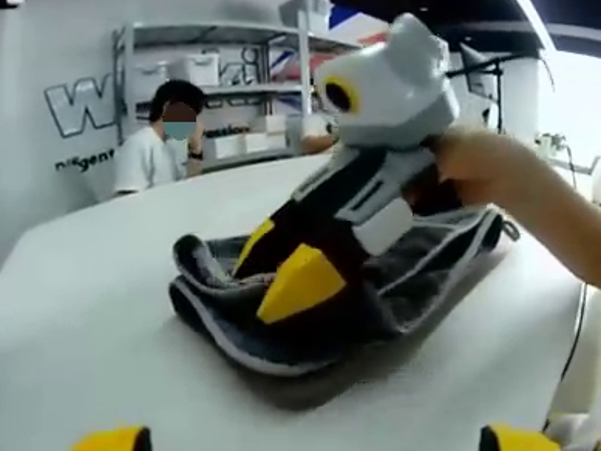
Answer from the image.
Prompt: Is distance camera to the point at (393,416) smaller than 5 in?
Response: no

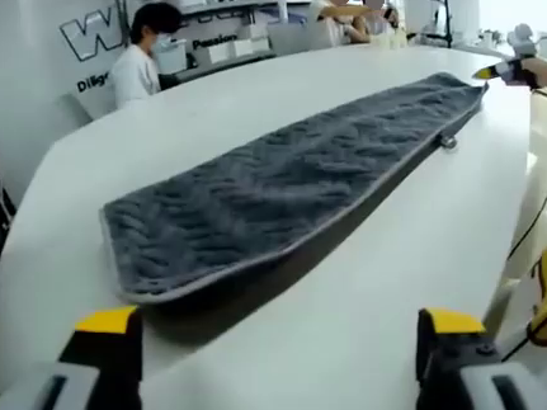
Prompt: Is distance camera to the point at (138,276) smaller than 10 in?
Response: yes

